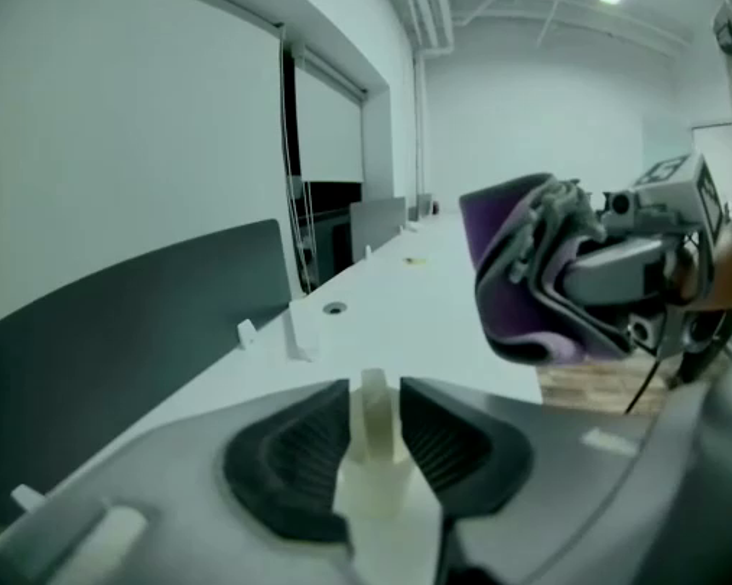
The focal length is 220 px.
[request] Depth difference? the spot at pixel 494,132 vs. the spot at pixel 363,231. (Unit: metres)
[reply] Depth-wise, the spot at pixel 494,132 exceeds the spot at pixel 363,231 by 0.99 meters.
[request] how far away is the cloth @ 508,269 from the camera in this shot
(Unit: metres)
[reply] In camera coordinates, the cloth @ 508,269 has a depth of 0.10 meters.
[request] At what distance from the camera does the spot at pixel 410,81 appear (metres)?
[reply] The spot at pixel 410,81 appears at a camera distance of 1.65 meters.
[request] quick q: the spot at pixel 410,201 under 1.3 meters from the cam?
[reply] No
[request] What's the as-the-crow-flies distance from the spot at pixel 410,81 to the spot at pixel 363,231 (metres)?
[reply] Measured point to point, the spot at pixel 410,81 and the spot at pixel 363,231 are 2.12 meters apart.
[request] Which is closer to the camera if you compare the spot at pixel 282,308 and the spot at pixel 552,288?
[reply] Checking the spot at pixel 282,308 against the spot at pixel 552,288, the one with less depth is the spot at pixel 552,288.
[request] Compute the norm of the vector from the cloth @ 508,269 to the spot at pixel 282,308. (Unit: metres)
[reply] A string stretched from the cloth @ 508,269 to the spot at pixel 282,308 would measure 0.54 meters.
